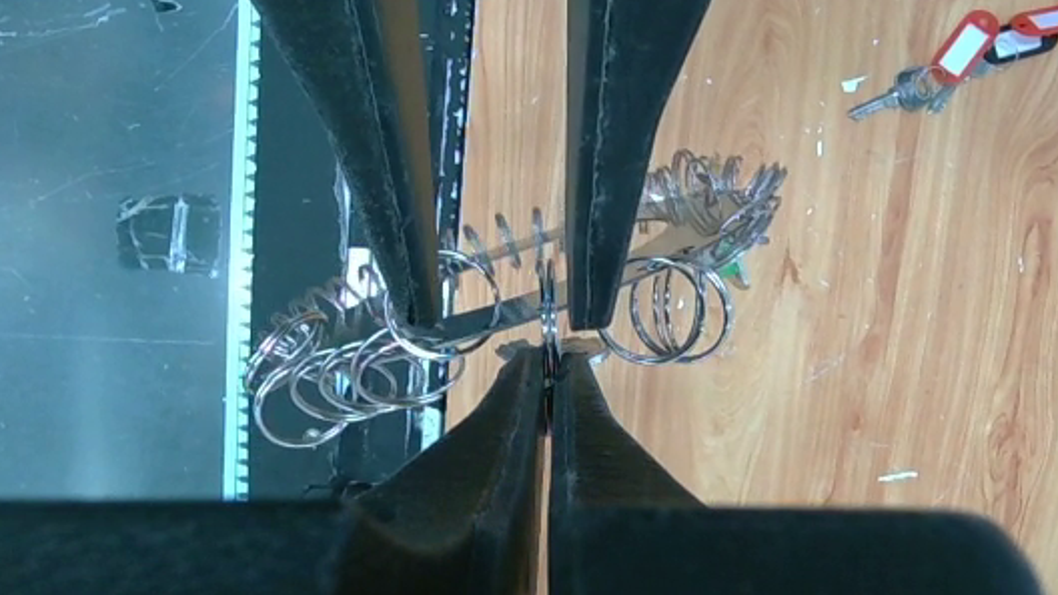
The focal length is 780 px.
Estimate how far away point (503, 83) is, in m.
0.452
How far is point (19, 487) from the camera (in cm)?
47.0
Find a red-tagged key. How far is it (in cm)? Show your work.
Position in the image: (976, 33)
Edges: (940, 78), (991, 14)
Apparent size = √((991 − 940)² + (78 − 14)²) = 82 px
Real size ≈ 4.8 cm
Depth = focal length × real size ÷ apparent size = 780 × 4.8 ÷ 82 = 45.7 cm
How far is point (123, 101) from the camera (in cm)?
43.8
